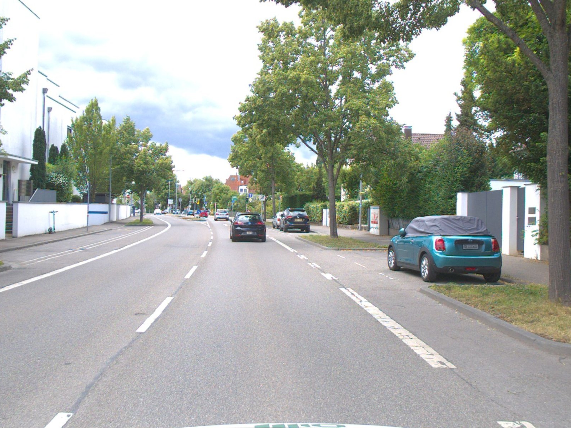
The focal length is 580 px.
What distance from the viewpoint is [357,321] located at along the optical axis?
8182 millimetres

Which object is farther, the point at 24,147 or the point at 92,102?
the point at 92,102

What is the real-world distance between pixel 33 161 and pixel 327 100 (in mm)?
17908

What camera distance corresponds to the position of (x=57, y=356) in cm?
604

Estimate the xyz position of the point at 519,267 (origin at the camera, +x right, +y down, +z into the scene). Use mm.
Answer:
(5976, 1309, 14915)

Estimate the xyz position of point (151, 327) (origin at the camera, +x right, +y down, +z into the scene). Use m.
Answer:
(-1.79, 1.45, 7.67)

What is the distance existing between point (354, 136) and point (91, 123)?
31983 millimetres

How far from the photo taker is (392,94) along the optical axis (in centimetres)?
2565

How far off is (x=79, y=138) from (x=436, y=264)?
4323cm

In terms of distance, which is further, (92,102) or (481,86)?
(92,102)

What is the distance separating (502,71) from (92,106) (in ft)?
144

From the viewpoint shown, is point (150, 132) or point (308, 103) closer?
point (308, 103)

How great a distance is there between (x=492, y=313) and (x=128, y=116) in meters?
50.3

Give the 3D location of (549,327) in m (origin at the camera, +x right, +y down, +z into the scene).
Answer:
(3.31, 1.36, 7.32)

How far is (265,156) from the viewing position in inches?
1984

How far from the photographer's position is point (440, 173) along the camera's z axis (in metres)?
24.2

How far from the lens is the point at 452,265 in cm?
1263

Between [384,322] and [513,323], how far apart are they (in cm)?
167

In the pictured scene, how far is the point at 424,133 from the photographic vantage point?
212ft

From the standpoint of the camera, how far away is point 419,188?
27.0 meters

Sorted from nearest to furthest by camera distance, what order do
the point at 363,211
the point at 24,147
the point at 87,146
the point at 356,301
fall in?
the point at 356,301 → the point at 24,147 → the point at 363,211 → the point at 87,146

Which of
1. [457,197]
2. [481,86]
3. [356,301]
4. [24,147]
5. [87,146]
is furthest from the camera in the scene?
[87,146]

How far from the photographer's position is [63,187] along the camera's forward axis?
35.9m
